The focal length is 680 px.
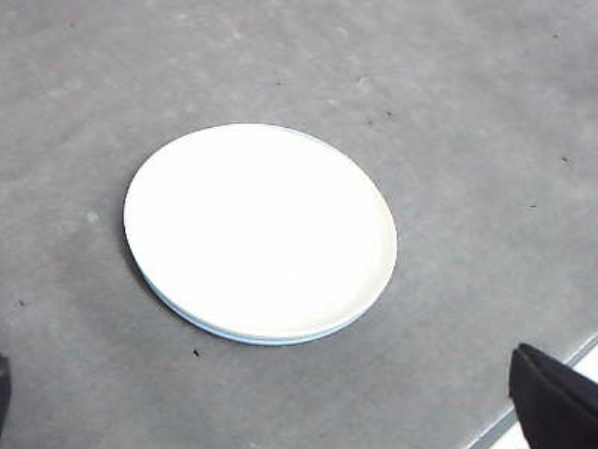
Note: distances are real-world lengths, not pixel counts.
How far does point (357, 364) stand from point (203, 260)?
5.25 inches

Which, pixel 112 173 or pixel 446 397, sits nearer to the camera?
pixel 446 397

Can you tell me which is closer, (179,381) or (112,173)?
(179,381)

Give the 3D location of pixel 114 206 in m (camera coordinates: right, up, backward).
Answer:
(-0.143, 0.014, -0.518)

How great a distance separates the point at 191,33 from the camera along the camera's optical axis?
649 mm

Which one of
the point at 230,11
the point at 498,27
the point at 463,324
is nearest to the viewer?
the point at 463,324

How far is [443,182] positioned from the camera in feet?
1.938

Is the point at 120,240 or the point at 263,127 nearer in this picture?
the point at 120,240

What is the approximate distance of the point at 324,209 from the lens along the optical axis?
1.765ft

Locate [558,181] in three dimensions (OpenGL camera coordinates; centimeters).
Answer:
(23.1, 3.9, -61.8)

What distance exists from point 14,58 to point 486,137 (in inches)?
17.06

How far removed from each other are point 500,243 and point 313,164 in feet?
0.541

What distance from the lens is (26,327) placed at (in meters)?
0.447

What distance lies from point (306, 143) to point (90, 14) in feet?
0.843

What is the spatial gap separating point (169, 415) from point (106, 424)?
39mm

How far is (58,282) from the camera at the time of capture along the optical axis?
1.547 ft

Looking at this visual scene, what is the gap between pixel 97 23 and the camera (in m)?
0.634

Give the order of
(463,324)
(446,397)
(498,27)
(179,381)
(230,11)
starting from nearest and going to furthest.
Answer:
(179,381) < (446,397) < (463,324) < (230,11) < (498,27)

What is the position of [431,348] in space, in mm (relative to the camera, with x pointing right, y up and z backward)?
(95, -89, -496)

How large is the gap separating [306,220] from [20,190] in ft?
0.727

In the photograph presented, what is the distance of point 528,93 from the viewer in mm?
684

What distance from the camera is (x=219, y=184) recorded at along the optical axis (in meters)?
0.532

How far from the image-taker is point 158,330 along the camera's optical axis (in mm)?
465
